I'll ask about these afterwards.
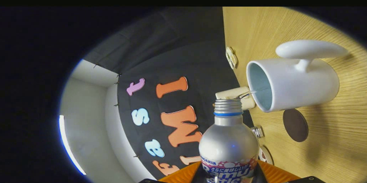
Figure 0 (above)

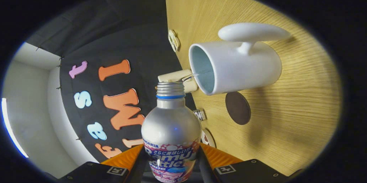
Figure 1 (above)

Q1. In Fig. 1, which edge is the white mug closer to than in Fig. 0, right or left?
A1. left

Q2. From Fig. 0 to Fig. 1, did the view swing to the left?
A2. no

